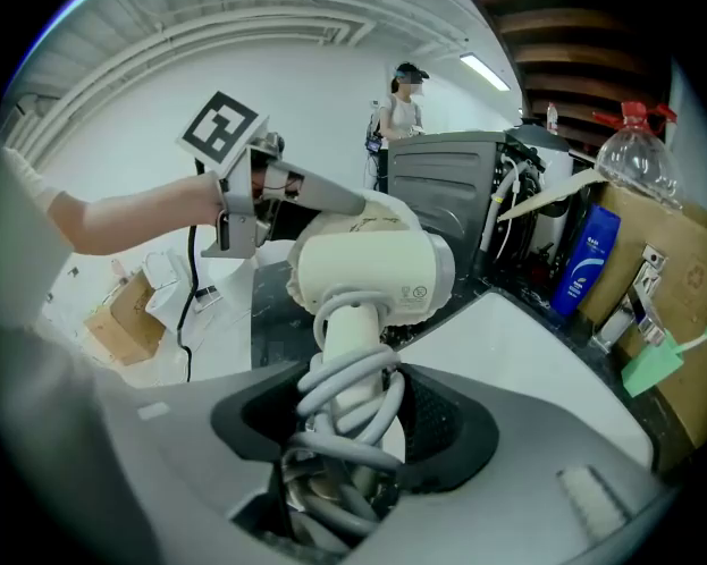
I'm trying to figure out if point column 210, row 303 or point column 452, row 340 is closer to the camera. Which? point column 452, row 340
I'm trying to figure out if point column 215, row 200 or point column 325, row 151 is closer to the camera. Which? point column 215, row 200
I'm trying to figure out if point column 428, row 263 or point column 388, row 199 is closer to the camera. Which? point column 428, row 263
